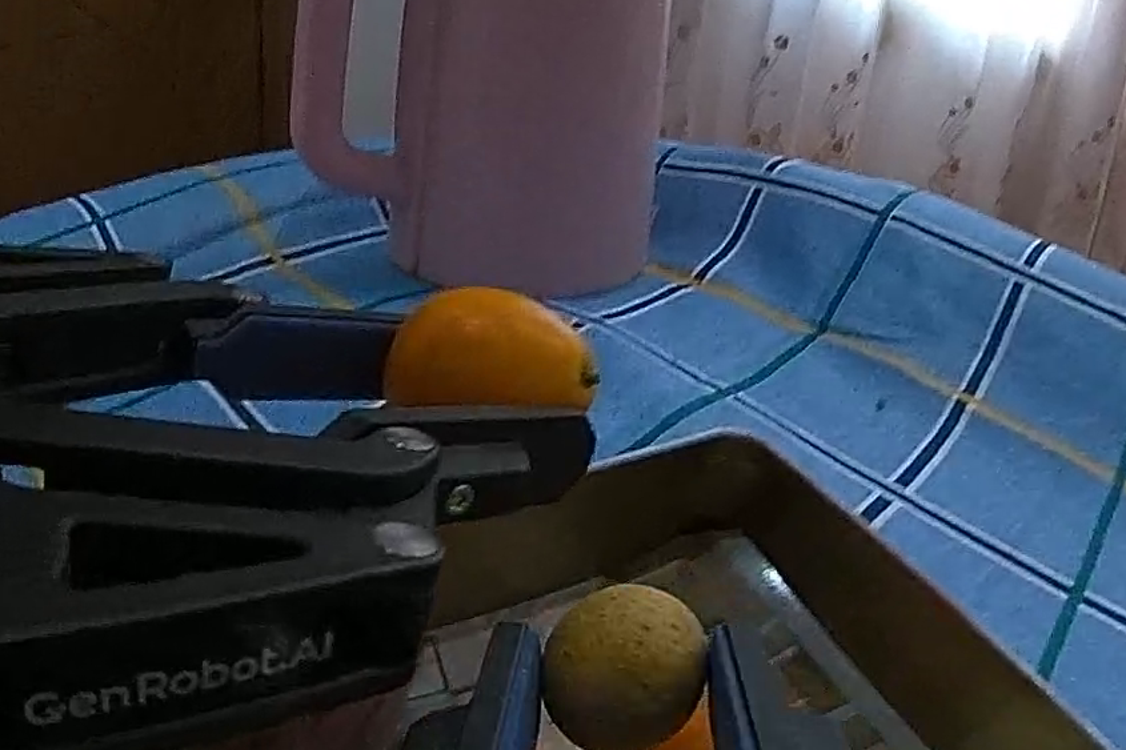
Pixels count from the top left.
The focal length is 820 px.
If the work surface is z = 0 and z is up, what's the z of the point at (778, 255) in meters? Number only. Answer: 0.018
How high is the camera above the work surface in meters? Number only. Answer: 0.166
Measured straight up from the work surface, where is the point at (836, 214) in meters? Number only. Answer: 0.043
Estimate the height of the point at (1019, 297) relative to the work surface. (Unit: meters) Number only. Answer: 0.042
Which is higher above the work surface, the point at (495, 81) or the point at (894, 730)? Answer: point at (495, 81)
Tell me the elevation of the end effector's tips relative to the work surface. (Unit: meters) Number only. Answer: 0.063
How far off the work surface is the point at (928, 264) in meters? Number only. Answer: 0.040
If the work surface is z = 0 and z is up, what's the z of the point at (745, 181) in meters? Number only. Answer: 0.041
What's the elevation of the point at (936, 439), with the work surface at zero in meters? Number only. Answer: 0.000
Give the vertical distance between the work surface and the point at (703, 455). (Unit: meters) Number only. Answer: 0.039
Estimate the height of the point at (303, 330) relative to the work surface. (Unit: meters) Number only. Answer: 0.094
